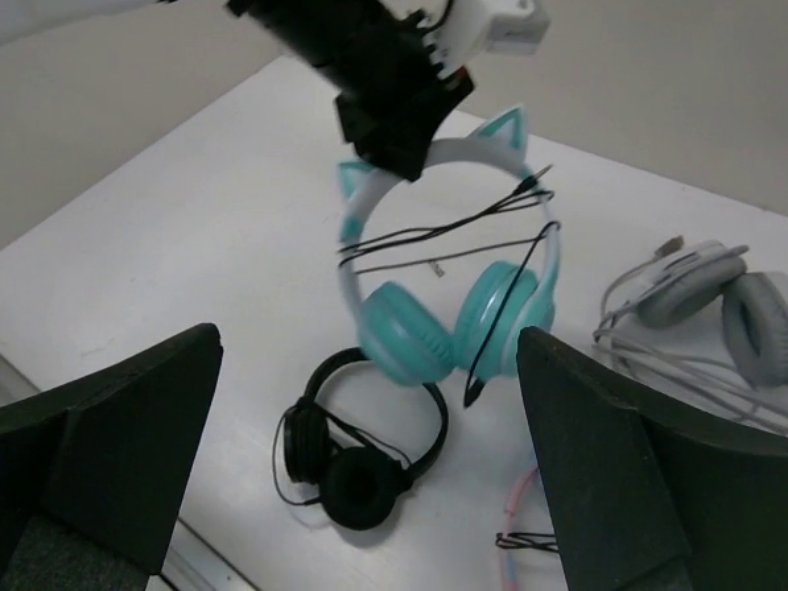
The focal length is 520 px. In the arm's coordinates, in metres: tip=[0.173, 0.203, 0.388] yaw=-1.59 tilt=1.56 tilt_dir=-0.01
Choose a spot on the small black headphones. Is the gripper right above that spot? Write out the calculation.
Small black headphones: at (362, 482)
Where the gripper would land: (424, 575)
Error right in the image ≈ -0.050 m
Error up in the image ≈ 0.065 m
Image right, in the arm's axes = (cos(yaw), sin(yaw)) = (cos(-1.59), sin(-1.59)) = (-0.019, -1.000)
Image up, in the arm's axes = (-sin(yaw), cos(yaw)) = (1.000, -0.019)
Move = error right × image right + error up × image up = -0.050 × (-0.019, -1.000) + 0.065 × (1.000, -0.019) = (0.066, 0.049) m
Target = tip + move = (0.173, 0.203) + (0.066, 0.049) = (0.239, 0.252) m
Length of the move = √(0.066² + 0.049²) = 0.082 m
Lined up (within 0.02 m)? 0.082 ≥ 0.02, so no
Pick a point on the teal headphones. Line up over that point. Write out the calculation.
Teal headphones: at (403, 337)
Where the gripper would land: (424, 575)
Error right in the image ≈ -0.003 m
Error up in the image ≈ 0.122 m
Image right, in the arm's axes = (cos(yaw), sin(yaw)) = (cos(-1.59), sin(-1.59)) = (-0.019, -1.000)
Image up, in the arm's axes = (-sin(yaw), cos(yaw)) = (1.000, -0.019)
Move = error right × image right + error up × image up = -0.003 × (-0.019, -1.000) + 0.122 × (1.000, -0.019) = (0.122, 0.001) m
Target = tip + move = (0.173, 0.203) + (0.122, 0.001) = (0.295, 0.204) m
Length of the move = √(0.122² + 0.001²) = 0.122 m
Lined up before moving (within 0.02 m)? 0.122 ≥ 0.02, so no
